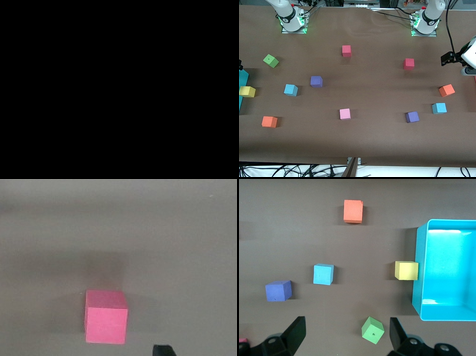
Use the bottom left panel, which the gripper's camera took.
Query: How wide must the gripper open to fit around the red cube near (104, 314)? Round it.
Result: Approx. 6cm.
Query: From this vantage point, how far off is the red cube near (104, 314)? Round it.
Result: Approx. 53cm.
